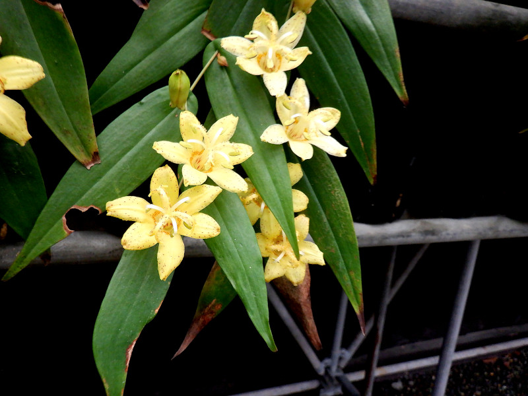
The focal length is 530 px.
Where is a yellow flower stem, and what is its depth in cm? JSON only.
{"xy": [204, 70], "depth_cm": 29.6}
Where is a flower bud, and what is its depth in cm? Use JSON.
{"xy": [179, 89], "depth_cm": 28.3}
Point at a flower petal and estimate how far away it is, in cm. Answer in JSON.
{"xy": [169, 253], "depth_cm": 26.3}
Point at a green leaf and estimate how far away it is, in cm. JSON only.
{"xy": [249, 131], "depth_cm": 28.9}
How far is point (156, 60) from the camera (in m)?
0.298
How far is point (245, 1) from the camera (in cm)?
30.8
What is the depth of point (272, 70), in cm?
29.3
